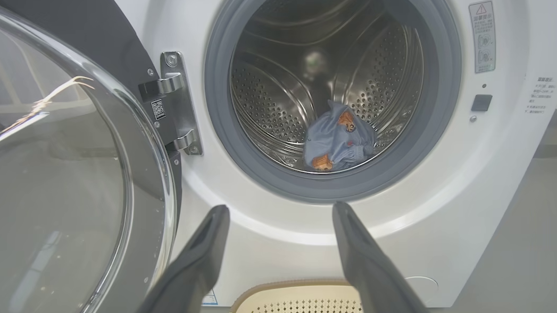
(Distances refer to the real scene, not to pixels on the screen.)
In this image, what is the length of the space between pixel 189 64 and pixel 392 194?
0.363 meters

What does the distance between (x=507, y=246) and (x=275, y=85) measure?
795 millimetres

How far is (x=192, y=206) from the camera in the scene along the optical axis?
43.1cm

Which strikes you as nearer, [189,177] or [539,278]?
[189,177]

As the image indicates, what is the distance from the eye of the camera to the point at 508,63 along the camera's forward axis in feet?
1.036

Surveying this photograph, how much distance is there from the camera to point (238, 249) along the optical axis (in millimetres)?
471

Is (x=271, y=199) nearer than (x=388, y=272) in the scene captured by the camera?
No

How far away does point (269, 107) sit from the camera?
2.477 feet

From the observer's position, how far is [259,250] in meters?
0.469

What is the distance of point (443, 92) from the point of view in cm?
34.2

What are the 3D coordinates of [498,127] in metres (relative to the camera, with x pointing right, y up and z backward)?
(0.306, 0.040, -0.349)

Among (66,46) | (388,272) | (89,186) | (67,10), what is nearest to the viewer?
(388,272)

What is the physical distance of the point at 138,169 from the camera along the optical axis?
257mm

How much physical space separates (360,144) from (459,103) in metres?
0.183

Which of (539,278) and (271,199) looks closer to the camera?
(271,199)

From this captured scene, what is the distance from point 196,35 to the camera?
1.101 ft

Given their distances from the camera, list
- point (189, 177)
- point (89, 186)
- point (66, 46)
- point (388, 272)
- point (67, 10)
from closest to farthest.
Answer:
1. point (388, 272)
2. point (66, 46)
3. point (67, 10)
4. point (89, 186)
5. point (189, 177)

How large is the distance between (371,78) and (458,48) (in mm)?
393

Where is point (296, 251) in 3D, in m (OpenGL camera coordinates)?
(0.032, -0.170, -0.466)

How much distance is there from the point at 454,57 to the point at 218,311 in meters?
0.623

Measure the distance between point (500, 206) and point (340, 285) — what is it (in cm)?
29.9

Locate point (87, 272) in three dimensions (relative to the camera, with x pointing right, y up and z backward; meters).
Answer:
(-0.195, -0.119, -0.264)

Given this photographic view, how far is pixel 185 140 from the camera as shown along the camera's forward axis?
37.4cm
